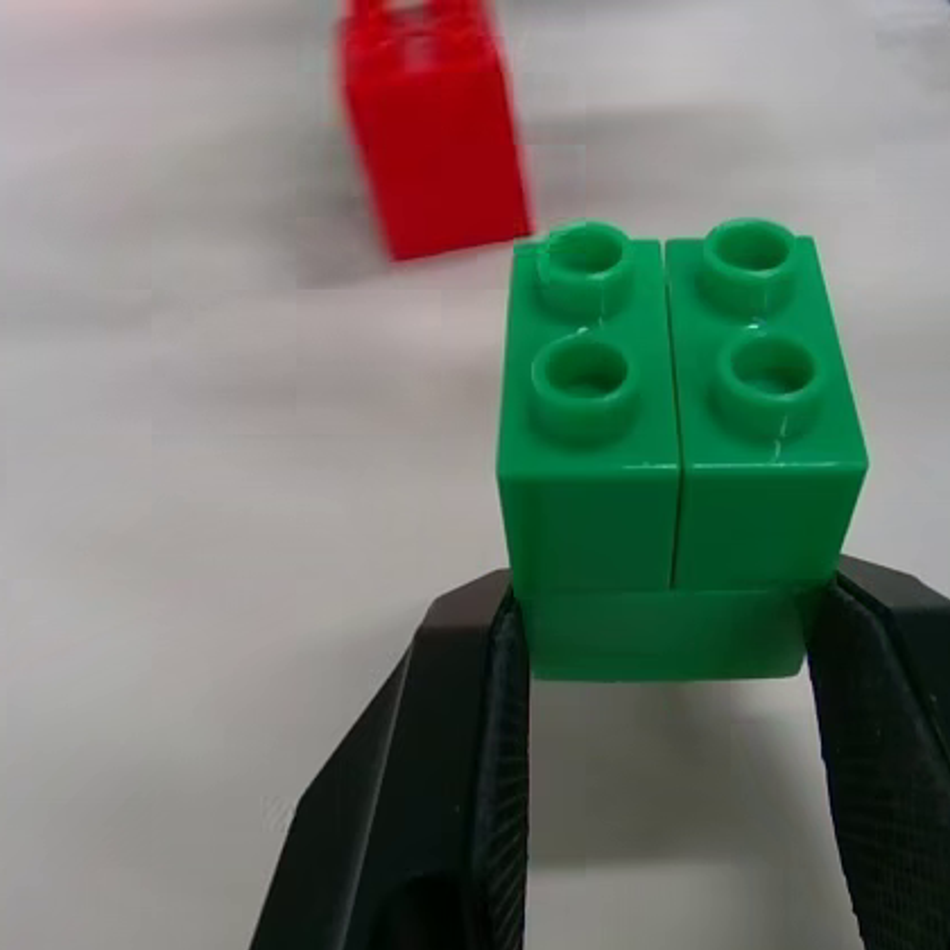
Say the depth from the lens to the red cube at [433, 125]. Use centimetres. 16.6cm
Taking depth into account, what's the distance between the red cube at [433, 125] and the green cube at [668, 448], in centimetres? 11.7cm
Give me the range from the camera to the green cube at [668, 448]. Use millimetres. 78mm
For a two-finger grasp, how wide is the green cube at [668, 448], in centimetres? 3.2cm
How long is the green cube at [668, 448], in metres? 0.048m
